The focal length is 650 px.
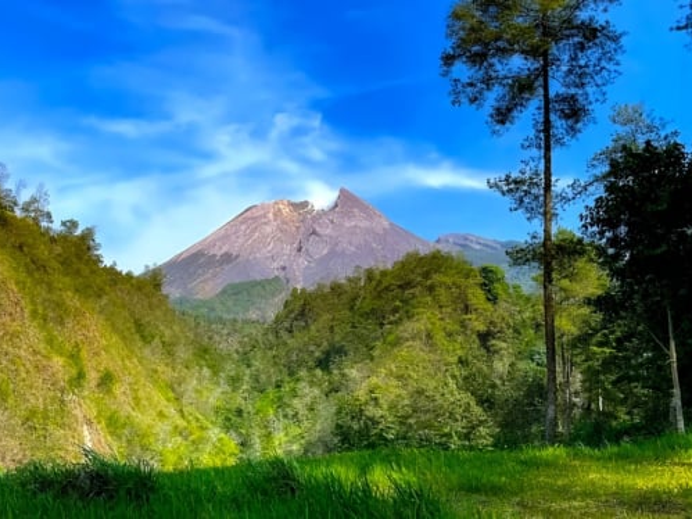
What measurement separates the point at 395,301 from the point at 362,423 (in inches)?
1247

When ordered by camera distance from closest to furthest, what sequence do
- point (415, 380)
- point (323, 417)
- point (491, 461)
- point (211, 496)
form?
point (211, 496)
point (491, 461)
point (415, 380)
point (323, 417)

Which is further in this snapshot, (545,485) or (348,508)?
(545,485)

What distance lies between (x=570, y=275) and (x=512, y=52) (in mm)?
4747

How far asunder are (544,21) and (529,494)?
1104 cm

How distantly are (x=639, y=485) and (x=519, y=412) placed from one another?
36.9 m

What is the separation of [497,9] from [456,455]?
1009 centimetres

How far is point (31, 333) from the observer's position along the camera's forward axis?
46463mm

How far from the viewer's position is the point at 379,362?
58774 mm

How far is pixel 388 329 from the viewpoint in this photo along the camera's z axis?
219ft

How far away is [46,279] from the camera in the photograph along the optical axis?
5333cm

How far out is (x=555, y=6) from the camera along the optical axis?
12.7 meters

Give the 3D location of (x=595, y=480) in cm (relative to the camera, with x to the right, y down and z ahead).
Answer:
(186, 165, 489)

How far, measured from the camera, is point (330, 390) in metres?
71.1

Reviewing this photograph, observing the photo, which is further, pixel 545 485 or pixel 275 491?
pixel 545 485

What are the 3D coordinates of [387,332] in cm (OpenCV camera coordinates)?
(425, 750, 6651)

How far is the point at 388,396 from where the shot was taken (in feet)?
134

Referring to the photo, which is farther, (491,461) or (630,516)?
(491,461)

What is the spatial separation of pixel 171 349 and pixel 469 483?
236 feet

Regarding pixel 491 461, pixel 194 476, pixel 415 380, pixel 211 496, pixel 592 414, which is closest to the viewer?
pixel 211 496

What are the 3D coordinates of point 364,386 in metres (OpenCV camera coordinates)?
(1.29, 9.17, 46.67)

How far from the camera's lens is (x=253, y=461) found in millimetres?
4494

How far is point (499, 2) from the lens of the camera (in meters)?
13.2
